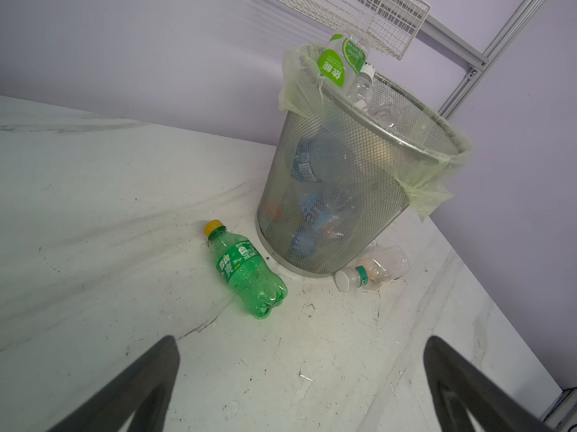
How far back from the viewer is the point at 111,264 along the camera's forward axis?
0.34 meters

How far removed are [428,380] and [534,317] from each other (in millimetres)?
796

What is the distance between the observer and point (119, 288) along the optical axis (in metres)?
0.33

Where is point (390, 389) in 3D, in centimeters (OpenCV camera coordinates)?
(15.8, 25.0, 37.0)

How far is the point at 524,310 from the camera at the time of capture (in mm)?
612

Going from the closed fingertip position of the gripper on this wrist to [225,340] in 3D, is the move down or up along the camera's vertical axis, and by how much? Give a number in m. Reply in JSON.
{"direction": "down", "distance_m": 0.106}

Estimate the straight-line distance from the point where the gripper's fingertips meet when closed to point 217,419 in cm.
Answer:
26.1

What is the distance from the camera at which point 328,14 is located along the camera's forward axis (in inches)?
20.02

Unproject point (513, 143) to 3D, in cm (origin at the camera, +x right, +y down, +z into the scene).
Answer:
(62.8, -19.0, 63.8)

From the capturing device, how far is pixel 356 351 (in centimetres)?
38.9

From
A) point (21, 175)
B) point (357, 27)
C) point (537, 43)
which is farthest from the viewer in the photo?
point (537, 43)

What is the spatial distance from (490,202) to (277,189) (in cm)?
68.6

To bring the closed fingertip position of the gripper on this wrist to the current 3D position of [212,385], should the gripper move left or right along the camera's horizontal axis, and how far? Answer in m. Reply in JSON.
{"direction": "left", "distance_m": 0.094}

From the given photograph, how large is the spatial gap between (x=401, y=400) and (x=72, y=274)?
0.48 meters

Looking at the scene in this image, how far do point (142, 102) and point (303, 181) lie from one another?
17.25 inches

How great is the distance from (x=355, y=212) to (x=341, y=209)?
20 mm

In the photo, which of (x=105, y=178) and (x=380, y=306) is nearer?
(x=105, y=178)

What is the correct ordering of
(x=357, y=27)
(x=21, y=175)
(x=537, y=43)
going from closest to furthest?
(x=21, y=175) < (x=357, y=27) < (x=537, y=43)

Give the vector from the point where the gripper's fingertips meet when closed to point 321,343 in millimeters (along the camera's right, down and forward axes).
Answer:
(48, 135, 283)

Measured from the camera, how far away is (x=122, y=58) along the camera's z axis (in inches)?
19.04

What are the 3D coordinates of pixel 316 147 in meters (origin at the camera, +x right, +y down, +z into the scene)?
(0.036, -0.080, 0.298)

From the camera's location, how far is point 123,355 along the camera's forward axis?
288 mm

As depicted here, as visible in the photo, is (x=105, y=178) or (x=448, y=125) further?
(x=105, y=178)

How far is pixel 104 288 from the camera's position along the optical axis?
1.058 feet

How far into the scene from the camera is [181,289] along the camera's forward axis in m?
0.36

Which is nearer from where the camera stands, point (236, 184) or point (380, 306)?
point (380, 306)

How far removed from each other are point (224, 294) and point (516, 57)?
3.061ft
